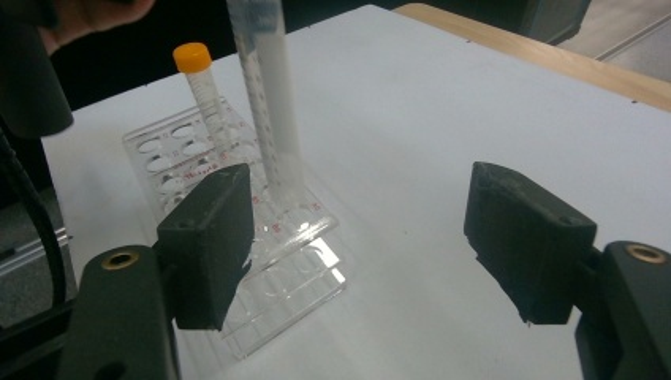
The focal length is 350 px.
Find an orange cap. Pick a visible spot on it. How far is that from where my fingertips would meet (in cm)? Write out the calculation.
Where the fingertips would meet: pixel (362, 209), depth: about 11.2 cm
Orange cap: pixel (189, 54), depth: about 20.9 cm
Forward = object depth - fingertip depth = 20.9 - 11.2 = 9.7 cm
Right of the fingertips: about -9.8 cm
Down from the fingertips: about -8.9 cm
Straight-line distance = sqrt(forward^2 + right^2 + down^2) = sqrt(9.7^2 + (-9.8)^2 + (-8.9)^2) = 16.4 cm
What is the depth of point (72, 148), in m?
0.35
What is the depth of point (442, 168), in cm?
29.6
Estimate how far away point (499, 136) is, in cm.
31.9
